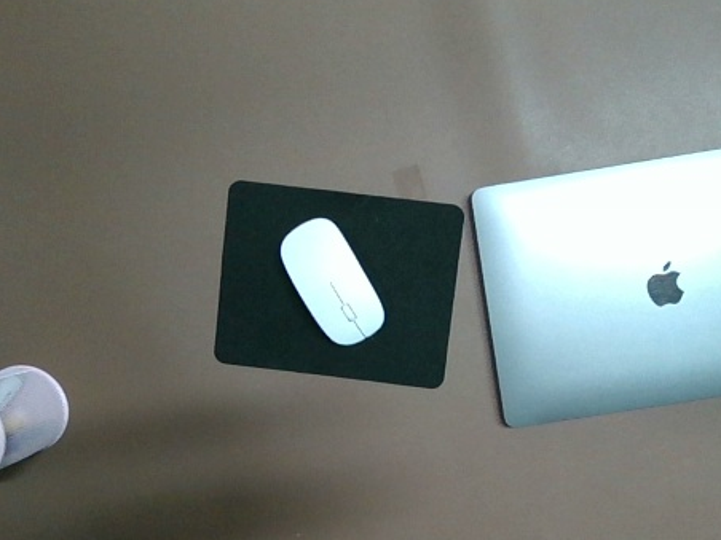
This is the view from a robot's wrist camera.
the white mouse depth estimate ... 20.4 inches
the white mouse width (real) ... 2.2 inches
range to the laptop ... 20.8 inches
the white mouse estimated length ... 4.3 inches
